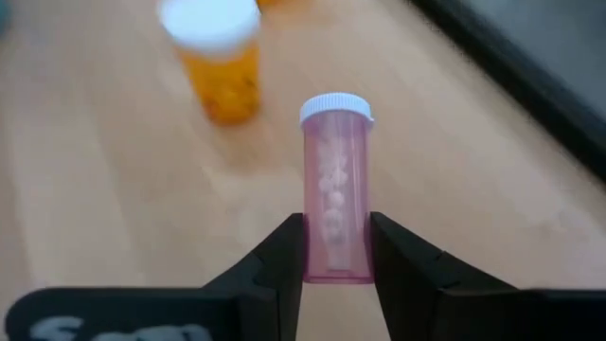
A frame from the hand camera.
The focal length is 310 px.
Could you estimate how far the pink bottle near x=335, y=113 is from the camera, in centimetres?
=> 10.1 centimetres
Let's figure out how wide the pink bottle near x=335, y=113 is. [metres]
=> 0.020 metres
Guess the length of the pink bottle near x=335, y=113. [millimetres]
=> 60 millimetres
